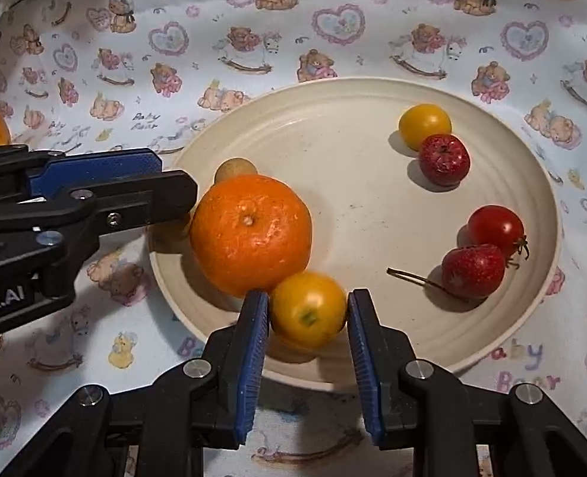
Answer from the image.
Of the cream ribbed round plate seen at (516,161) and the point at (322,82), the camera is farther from the point at (322,82).
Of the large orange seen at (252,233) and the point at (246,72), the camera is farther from the point at (246,72).
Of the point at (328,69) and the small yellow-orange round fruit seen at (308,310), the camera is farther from the point at (328,69).
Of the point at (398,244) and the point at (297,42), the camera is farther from the point at (297,42).
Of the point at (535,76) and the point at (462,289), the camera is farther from the point at (535,76).
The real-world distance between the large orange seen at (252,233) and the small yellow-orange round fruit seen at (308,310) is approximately 1.4 inches.
